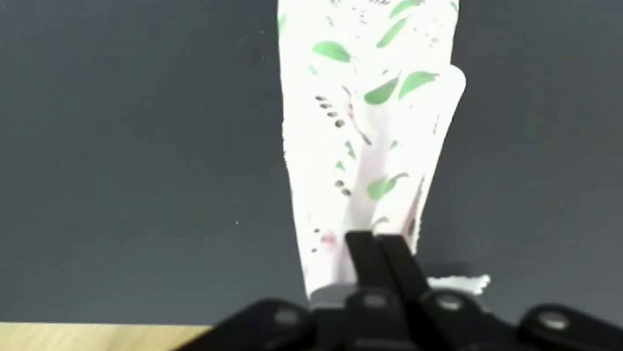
the point at [579, 213] depth estimate: 57.0cm
the point at [149, 347] z-depth: 172.9cm
distance camera to the point at [1, 69]: 53.4cm
distance camera to the point at [149, 235]: 60.7cm
distance from camera to the point at [207, 258]: 61.6cm
the point at [534, 70] depth value: 51.3cm
